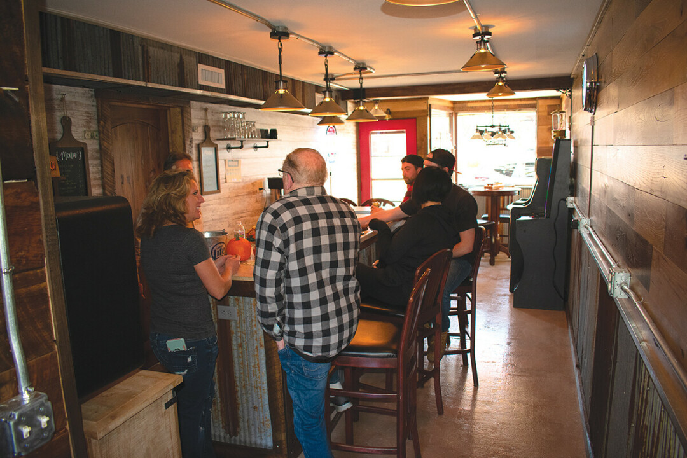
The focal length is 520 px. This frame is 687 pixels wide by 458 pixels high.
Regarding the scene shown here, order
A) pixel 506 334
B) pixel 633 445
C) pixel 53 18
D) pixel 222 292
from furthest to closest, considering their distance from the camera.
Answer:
pixel 506 334 → pixel 53 18 → pixel 222 292 → pixel 633 445

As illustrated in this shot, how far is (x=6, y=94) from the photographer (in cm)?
98

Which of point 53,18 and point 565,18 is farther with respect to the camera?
point 565,18

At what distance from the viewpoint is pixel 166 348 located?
219 cm

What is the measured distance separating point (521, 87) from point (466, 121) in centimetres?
246

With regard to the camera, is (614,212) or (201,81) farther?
(201,81)

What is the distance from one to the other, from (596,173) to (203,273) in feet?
7.77

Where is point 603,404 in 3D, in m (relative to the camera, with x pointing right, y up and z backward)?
(1.20, -0.81, -2.37)

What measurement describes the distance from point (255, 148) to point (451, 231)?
3204 millimetres

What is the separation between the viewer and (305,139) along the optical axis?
21.7 feet

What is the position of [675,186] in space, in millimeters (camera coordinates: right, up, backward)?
(831, 108, -1293)

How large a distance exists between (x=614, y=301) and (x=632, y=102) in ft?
2.68

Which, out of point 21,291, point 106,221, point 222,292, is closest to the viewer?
point 21,291

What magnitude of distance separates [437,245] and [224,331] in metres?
1.18

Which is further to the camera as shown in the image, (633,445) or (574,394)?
(574,394)

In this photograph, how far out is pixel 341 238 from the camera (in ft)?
6.64

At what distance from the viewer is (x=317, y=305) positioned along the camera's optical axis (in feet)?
6.51

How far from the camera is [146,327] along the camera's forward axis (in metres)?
3.76

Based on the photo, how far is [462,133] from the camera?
974cm

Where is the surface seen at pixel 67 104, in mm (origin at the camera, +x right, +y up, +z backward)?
(-1802, 811, -3363)

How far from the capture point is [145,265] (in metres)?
2.14

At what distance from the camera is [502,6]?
11.1 feet

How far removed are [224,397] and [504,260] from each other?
5.63 meters
